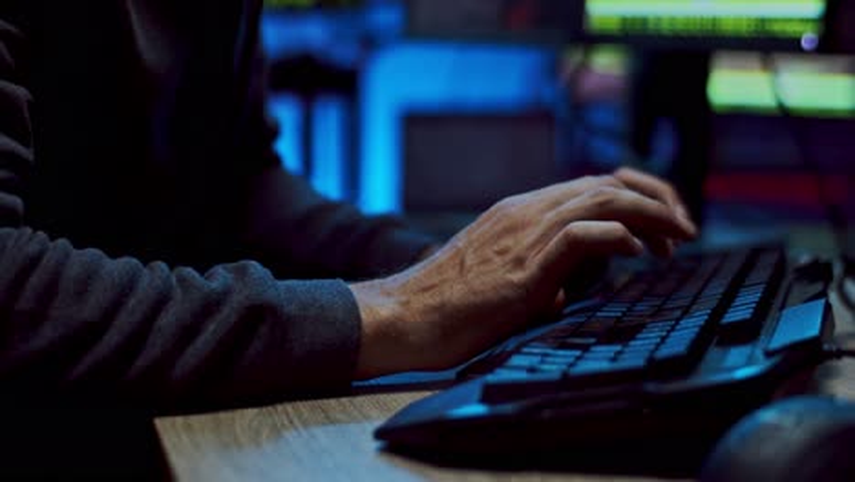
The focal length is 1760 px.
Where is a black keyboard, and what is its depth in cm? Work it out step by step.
Location: (638, 358)
Edge pixels: (382, 439), (824, 296)
Apparent span = sqrt((824 - 382)^2 + (439 - 296)^2) = 465 px
True span: about 21.5 cm
Depth = focal length * true span / apparent span = 1760 * 21.5 / 465 = 81.4 cm
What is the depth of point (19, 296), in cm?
85.6
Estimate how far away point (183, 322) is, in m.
0.864
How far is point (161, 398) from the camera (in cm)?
86.4
